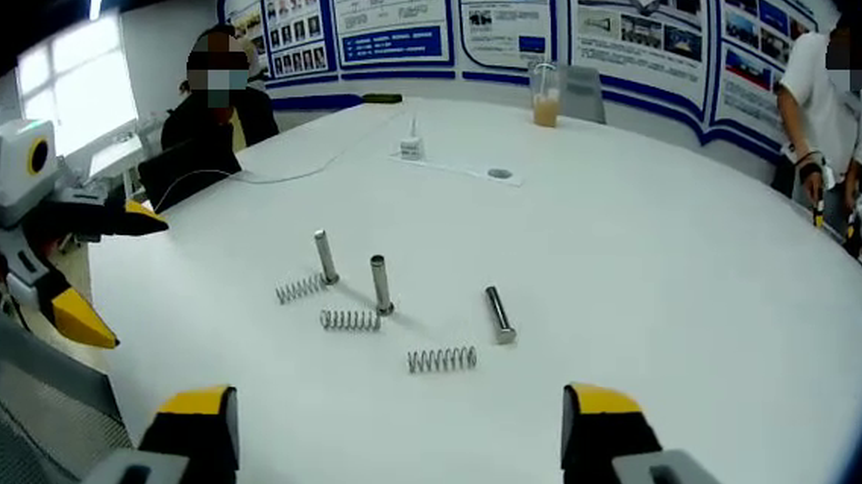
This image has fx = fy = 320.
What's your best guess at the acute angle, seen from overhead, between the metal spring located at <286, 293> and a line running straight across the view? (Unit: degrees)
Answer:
36°.
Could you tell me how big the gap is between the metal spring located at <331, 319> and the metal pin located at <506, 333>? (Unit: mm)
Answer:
96 mm.
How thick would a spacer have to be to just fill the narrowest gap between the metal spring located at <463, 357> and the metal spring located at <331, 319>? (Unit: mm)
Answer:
42 mm.
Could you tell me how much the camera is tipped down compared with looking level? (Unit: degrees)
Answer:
35°.
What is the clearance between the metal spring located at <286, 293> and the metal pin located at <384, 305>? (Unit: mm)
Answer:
68 mm.
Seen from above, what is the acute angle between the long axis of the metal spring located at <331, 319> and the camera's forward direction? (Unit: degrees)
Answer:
90°.
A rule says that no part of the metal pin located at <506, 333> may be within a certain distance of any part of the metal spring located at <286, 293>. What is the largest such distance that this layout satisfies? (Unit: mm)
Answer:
159 mm.
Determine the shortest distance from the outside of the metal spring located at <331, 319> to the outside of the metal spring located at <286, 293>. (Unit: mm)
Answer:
44 mm.
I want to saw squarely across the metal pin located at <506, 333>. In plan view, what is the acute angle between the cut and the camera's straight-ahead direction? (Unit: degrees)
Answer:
80°.
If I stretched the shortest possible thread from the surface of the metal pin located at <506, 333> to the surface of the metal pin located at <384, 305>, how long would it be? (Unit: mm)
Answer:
82 mm.
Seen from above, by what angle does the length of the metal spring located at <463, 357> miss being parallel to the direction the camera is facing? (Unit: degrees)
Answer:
83°.
